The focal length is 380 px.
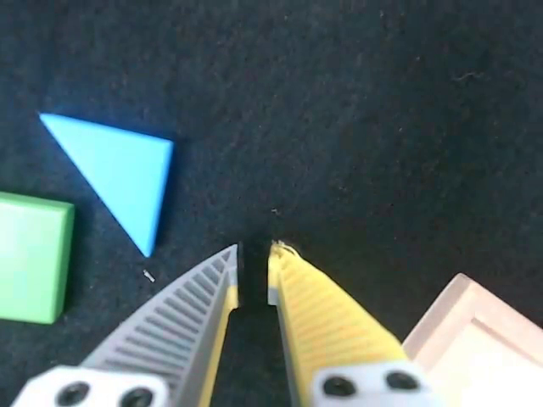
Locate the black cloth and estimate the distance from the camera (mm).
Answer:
(365,111), 121 mm

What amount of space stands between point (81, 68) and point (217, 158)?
0.045 metres

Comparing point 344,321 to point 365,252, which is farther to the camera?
point 365,252

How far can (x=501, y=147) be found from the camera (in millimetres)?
128

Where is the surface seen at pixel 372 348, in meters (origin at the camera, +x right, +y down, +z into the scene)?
(0.023, 0.032, 0.082)

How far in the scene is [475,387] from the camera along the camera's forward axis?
0.467 ft

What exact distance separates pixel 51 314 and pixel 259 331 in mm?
64

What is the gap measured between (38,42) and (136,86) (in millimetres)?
27

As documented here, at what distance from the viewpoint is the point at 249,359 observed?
133mm

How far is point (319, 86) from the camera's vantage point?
0.117 metres

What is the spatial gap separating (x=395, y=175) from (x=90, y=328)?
0.360ft

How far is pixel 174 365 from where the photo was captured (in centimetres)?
7.9

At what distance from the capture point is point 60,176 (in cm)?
11.3

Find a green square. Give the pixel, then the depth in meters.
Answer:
(30, 255), 0.108 meters

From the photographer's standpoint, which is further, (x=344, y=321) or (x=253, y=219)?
(x=253, y=219)

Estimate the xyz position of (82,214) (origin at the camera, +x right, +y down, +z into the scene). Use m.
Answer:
(-0.054, 0.005, 0.116)

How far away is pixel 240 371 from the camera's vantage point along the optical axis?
133mm

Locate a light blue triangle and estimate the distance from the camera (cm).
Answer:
[114,170], 10.7 cm

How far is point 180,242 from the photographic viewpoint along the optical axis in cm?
12.1
